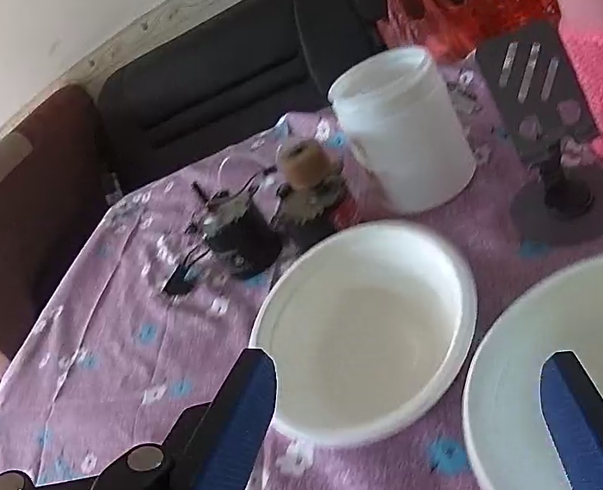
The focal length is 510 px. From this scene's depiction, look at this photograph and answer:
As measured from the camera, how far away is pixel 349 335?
0.307 m

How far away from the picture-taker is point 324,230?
360 millimetres

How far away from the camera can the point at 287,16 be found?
1360 mm

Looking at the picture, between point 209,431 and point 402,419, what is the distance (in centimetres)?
14.3

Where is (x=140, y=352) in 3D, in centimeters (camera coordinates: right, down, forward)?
(-15.0, 9.7, 44.2)

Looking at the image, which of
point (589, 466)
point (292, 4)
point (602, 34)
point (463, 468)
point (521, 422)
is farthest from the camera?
point (292, 4)

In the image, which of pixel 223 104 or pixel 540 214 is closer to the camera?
pixel 540 214

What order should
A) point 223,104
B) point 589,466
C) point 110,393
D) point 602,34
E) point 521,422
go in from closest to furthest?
1. point 589,466
2. point 521,422
3. point 602,34
4. point 110,393
5. point 223,104

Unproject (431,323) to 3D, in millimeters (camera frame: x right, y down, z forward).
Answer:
(74, 45, 280)

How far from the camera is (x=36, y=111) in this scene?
166.7 cm

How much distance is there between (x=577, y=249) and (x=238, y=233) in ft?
0.863

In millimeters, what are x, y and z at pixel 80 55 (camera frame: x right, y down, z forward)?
(-915, -726, 1785)

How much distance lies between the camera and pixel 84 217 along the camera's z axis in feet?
5.344

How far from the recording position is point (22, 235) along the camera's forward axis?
4.742 ft

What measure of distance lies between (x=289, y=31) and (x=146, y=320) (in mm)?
1128

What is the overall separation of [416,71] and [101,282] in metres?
0.458

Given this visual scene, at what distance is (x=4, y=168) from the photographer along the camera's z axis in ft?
4.672

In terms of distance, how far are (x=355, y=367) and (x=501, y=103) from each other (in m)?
0.180

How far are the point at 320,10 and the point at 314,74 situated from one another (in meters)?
0.186

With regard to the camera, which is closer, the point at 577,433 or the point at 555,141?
the point at 577,433

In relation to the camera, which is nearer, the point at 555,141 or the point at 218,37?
the point at 555,141

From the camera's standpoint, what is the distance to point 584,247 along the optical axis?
27.3cm

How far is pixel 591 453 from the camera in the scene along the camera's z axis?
70 millimetres
